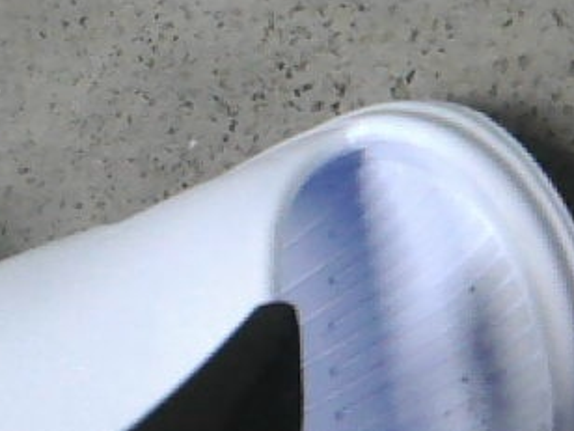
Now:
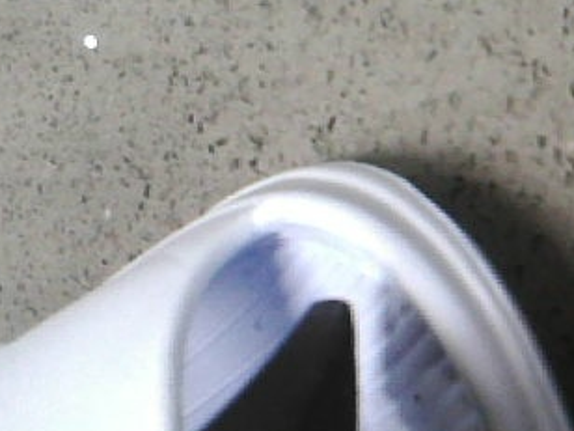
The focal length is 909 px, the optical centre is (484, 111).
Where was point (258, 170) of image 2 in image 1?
[338, 112]
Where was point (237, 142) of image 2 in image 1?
[322, 88]
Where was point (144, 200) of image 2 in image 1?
[229, 133]
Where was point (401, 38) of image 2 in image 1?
[482, 6]
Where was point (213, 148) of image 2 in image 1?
[299, 91]
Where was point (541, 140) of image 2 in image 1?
out of view
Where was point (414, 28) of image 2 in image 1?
out of view
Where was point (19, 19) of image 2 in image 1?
out of view
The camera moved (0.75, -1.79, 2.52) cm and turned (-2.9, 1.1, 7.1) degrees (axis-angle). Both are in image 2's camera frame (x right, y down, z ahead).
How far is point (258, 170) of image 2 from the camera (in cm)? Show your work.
Match in image 1: (338, 112)
Lens distortion: small
Corrected for the turn = (338, 112) rotated by (2.9, -1.1, -7.1) degrees = (318, 85)
Shift in y = 85 - 170 = -85 px
Pixels from centre = 85 - 111 = -26 px
Depth = (focal length · move down - pixels from centre · move ahead) / shift = (909 · (-1.79) - (-26) · 2.52) / (-85) = (-1627.11 - (-65.52)) / (-85) = -1561.59 / (-85) = 18.4 cm
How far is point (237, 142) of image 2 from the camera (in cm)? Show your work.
Match in image 1: (322, 88)
Lens distortion: small
Corrected for the turn = (322, 88) rotated by (2.9, -1.1, -7.1) degrees = (299, 63)
Shift in y = 63 - 142 = -79 px
Pixels from centre = 63 - 111 = -48 px
Depth = (focal length · move down - pixels from centre · move ahead) / shift = (909 · (-1.79) - (-48) · 2.52) / (-79) = (-1627.11 - (-120.96)) / (-79) = -1506.15 / (-79) = 19.1 cm
